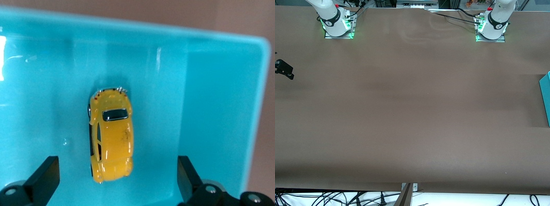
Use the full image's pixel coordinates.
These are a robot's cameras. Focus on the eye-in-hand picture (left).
What's the physical length of the car at (111,141)? Roughly is fine.
~9cm

The car at (111,141): how wide? Roughly is fine.
~4cm

Along the viewing direction, how far away is the car at (111,141)? Roughly is fine.
~19cm

